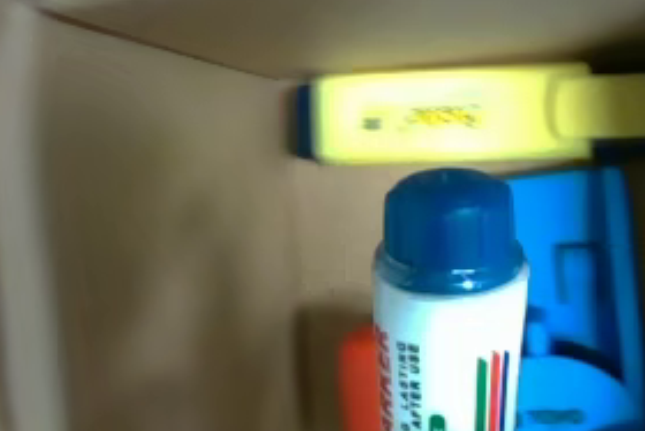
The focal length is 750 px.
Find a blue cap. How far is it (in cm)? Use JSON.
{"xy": [450, 254], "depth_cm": 7.0}
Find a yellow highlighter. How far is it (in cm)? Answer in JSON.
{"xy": [489, 114], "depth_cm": 19.8}
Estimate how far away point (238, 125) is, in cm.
20.1
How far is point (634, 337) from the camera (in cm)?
18.4
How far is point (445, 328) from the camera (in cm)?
7.2
